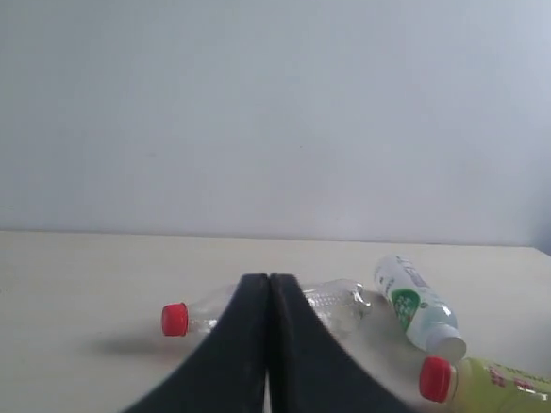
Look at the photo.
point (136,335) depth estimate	49.4 centimetres
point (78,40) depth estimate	57.5 centimetres
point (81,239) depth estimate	66.4 centimetres
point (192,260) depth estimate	67.3 centimetres
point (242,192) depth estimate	74.2 centimetres
